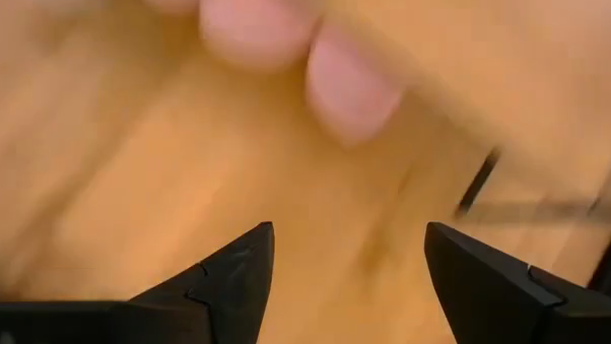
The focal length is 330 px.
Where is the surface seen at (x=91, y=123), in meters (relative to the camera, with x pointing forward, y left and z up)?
(0.300, 0.194, 0.044)

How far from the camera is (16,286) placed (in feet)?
0.90

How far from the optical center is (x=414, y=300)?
32.0 centimetres

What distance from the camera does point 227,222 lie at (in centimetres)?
30.2

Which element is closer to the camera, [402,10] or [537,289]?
[537,289]

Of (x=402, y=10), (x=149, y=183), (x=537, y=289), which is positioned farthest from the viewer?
(x=149, y=183)

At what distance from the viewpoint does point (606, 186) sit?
14.40 inches

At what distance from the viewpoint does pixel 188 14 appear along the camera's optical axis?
0.33 m

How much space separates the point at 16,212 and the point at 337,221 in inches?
11.04

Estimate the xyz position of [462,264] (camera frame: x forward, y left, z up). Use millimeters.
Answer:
(77, -37, -22)

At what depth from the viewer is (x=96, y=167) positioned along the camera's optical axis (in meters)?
0.29

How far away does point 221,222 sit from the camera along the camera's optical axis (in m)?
0.30

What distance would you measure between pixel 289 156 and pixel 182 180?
10.2 centimetres

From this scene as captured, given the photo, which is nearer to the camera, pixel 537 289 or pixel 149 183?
pixel 537 289

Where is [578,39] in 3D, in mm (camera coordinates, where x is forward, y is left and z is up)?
(211, -178, 87)

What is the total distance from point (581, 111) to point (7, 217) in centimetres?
44.1

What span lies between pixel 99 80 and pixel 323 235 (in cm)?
25.5

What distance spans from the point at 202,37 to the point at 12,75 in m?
0.17

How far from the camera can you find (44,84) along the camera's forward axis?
11.83 inches

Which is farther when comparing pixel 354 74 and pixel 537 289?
pixel 354 74

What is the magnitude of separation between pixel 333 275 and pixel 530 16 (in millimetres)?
253

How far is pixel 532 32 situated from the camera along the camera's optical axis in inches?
8.16

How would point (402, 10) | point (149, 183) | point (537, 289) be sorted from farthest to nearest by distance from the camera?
1. point (149, 183)
2. point (402, 10)
3. point (537, 289)
